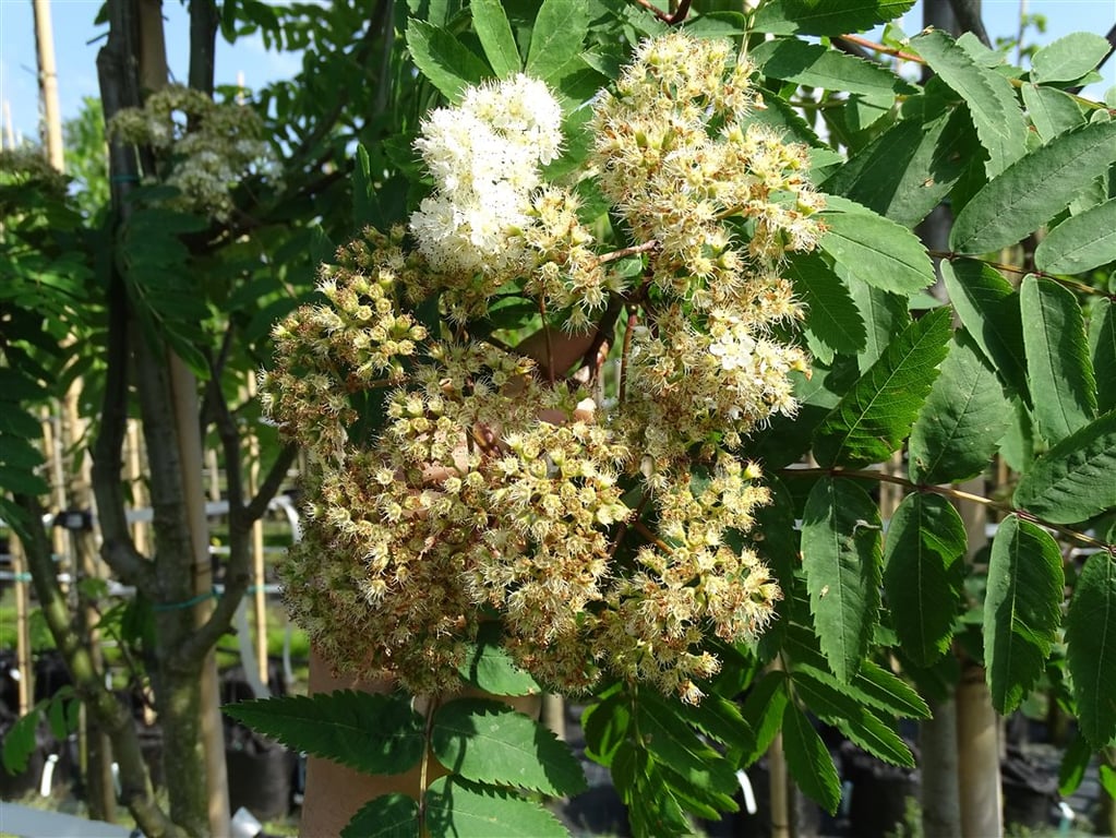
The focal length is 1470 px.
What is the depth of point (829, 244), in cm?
37.2
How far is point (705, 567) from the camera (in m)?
0.36
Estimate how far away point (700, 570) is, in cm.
36.2
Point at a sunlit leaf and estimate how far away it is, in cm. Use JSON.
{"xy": [1020, 610], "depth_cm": 38.0}
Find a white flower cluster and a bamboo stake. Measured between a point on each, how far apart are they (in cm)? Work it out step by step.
White flower cluster: at (484, 174), depth ≈ 36.4 cm
Bamboo stake: at (256, 545), depth ≈ 159.8 cm
Gap across the image ≈ 36.7 cm
Depth gap = 159.8 - 36.4 = 123.4 cm
Straight-line distance = sqrt(gap across the image^2 + depth gap^2) = sqrt(36.7^2 + 123.4^2) = 128.7 cm
